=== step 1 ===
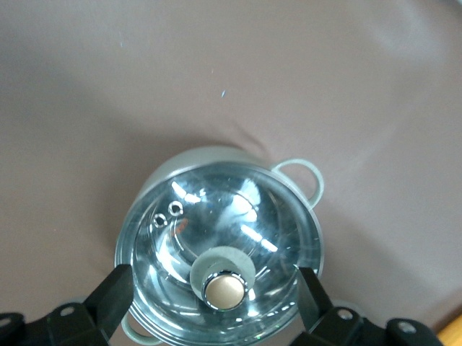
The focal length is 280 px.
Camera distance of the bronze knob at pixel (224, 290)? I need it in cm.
26 cm
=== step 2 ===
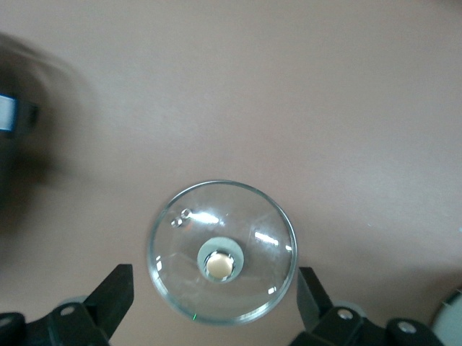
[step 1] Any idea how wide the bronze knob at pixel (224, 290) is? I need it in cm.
4 cm
